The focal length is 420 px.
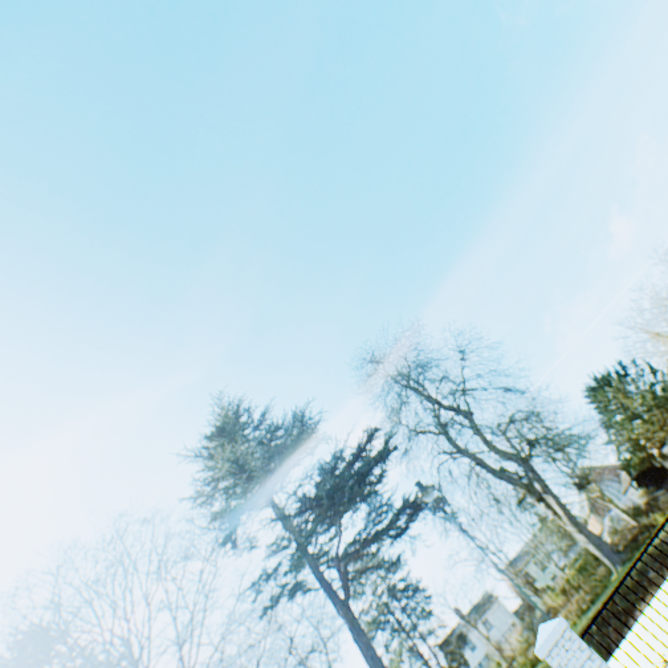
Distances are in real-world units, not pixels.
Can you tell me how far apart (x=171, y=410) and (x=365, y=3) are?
64767 millimetres

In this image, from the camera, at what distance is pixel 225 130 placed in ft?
209

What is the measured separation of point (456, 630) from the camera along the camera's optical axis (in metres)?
56.0

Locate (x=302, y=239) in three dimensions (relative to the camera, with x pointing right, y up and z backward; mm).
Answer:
(-4882, 15480, -68839)

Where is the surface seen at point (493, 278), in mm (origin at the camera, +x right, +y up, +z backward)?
(24340, 8372, -62950)

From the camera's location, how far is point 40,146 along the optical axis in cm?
5877

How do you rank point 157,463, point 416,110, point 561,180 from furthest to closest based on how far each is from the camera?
point 157,463 → point 416,110 → point 561,180

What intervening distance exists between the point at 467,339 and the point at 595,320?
1767 centimetres

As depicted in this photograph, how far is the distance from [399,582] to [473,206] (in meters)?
55.3

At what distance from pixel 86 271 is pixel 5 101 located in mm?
23103

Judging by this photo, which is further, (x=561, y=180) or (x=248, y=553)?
(x=248, y=553)

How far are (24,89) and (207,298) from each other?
35.3 metres

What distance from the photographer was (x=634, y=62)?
48555 millimetres

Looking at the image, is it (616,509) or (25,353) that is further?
(25,353)

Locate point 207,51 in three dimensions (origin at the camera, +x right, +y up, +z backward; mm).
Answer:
(-17538, 39602, -58916)

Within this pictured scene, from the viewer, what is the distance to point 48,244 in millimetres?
62198

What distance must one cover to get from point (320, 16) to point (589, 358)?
60.0 meters

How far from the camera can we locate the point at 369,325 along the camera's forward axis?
69.2 metres

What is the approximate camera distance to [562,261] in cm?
5880

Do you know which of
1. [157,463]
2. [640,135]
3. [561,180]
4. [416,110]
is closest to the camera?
[640,135]

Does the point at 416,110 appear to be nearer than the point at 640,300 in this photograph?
No

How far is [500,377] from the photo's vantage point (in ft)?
206

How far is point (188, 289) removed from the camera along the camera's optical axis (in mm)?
68506
